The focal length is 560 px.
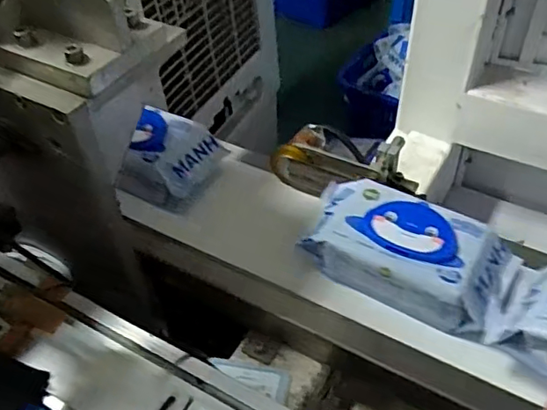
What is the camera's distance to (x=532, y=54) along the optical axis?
31.84 inches

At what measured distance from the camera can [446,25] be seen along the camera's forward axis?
75.0cm

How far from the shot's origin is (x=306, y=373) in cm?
60.1

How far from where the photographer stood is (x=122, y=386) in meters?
0.495

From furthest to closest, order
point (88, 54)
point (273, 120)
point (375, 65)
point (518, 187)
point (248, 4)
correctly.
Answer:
point (375, 65) > point (273, 120) > point (248, 4) > point (518, 187) > point (88, 54)

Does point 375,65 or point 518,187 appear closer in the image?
point 518,187

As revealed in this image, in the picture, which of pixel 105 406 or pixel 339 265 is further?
pixel 339 265

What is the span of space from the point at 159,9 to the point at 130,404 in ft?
2.781

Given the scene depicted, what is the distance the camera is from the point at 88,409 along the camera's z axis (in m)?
0.480

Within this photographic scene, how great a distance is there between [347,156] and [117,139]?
1.011 ft

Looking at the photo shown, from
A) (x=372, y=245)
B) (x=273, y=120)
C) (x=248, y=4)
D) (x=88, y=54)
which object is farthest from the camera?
(x=273, y=120)

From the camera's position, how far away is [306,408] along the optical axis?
57.8cm

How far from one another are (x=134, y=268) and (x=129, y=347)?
0.309 feet

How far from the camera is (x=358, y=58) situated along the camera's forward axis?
6.082 ft

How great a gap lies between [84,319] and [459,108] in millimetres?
581

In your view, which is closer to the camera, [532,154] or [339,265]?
[339,265]

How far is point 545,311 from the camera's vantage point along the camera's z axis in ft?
1.571

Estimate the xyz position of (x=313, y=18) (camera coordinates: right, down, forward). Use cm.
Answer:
(19.1, -88.8, 265.7)

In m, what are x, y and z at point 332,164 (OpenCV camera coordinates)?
(0.076, -0.053, 0.716)

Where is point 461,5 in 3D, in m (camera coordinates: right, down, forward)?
(0.245, -0.260, 0.726)

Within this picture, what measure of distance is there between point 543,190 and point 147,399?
76.2 cm

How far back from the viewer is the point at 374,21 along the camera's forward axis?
9.097 feet

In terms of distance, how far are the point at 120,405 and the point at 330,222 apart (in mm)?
281
